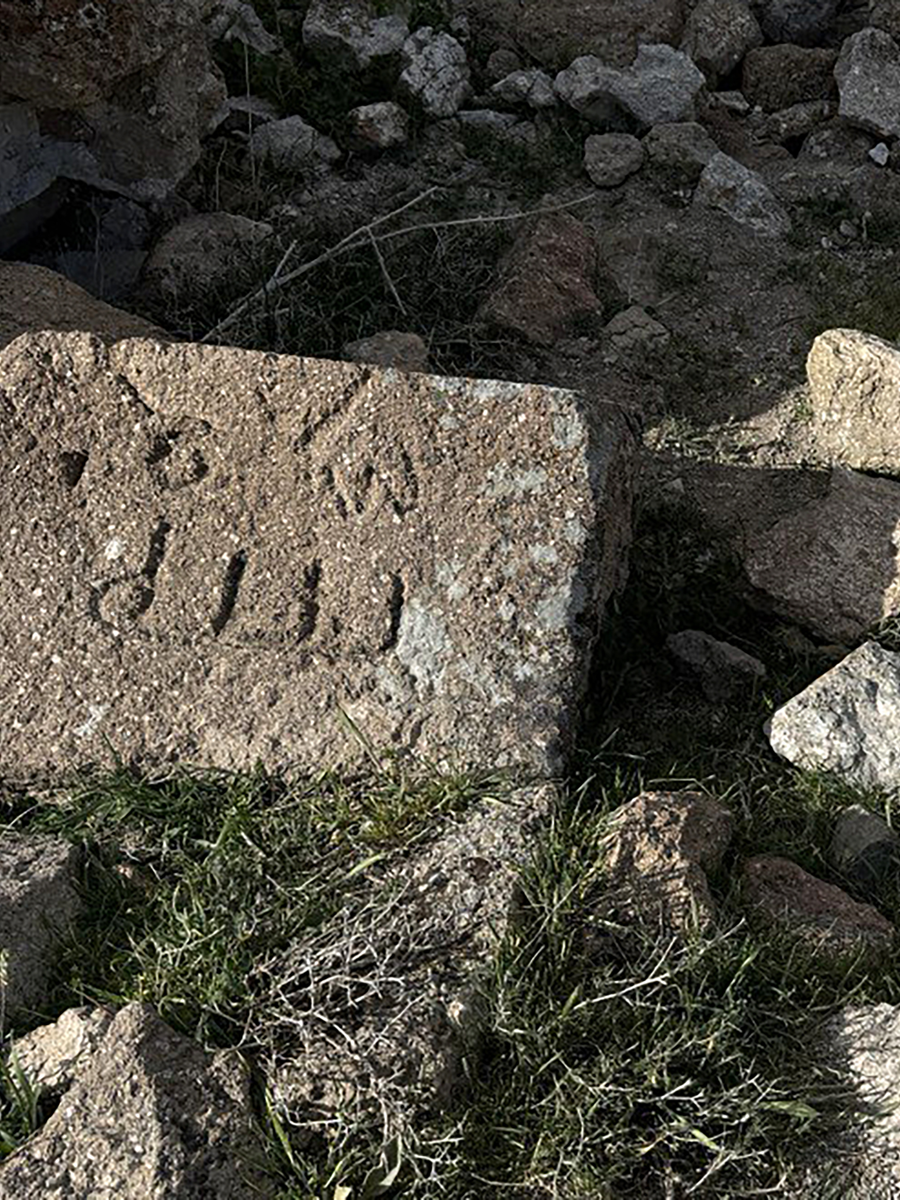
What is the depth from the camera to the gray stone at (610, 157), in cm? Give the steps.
Opposite edges: (582, 160), (645, 160)
Real span parallel to the image plane ~ 20.4 cm
Apparent span = 645 - 582 = 63 px
Focal length ~ 1550 px
Distance from the camera = focal length * real span / apparent span = 1550 * 20.4 / 63 = 501.9 cm
